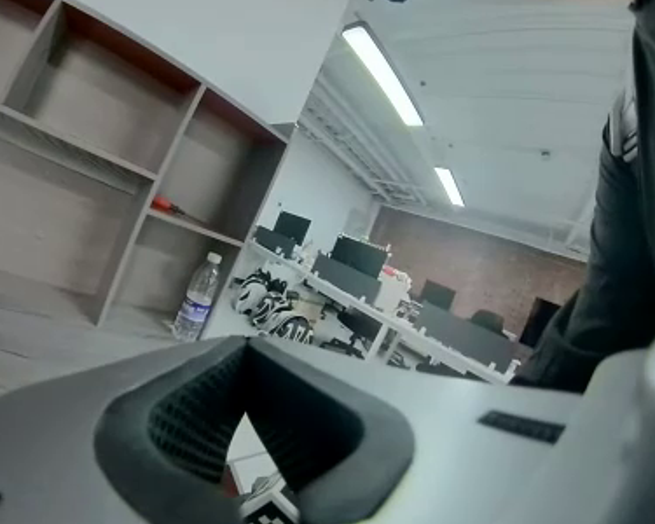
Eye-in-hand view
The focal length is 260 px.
**For this image, determine the depth of the spot at column 324, row 203. Tell me briefly.**
Looks like 4.73 m.

**Using depth, how far is the spot at column 227, row 322 from the spot at column 442, row 4? Tell me briefly.**
3.21 m

**What depth would a depth sensor at the camera report for the spot at column 227, row 322? Tell me briefly.**
2.49 m from the camera.

**Need depth of the spot at column 388, row 220 from the camera. Answer in a sentence.**
I'd estimate 5.57 m.

**What's the camera depth reading for the spot at column 442, row 4? Answer in a sentence.**
That's 1.35 m.

**Work out how much farther the spot at column 287, row 210 lies from the camera than the spot at column 393, row 318 does. Tell me briefly.**
1.78 m behind.

